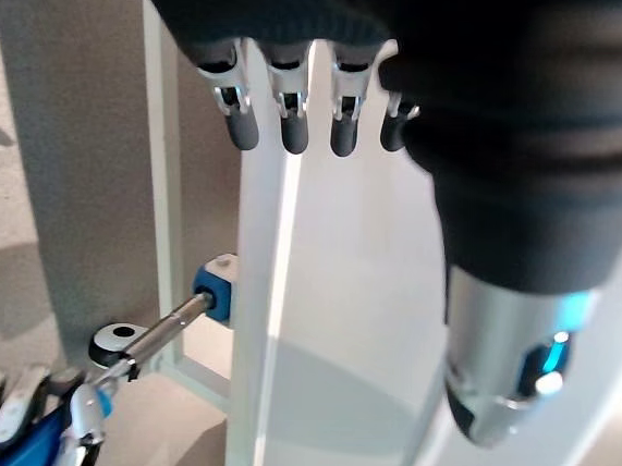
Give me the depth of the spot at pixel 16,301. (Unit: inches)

18.8 inches

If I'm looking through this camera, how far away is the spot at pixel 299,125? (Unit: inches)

6.9 inches

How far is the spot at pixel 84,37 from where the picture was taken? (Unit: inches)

18.6 inches

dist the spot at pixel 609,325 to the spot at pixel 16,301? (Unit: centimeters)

63.3 centimeters

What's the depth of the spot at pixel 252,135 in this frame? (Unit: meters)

0.169 meters

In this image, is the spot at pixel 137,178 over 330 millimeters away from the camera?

yes

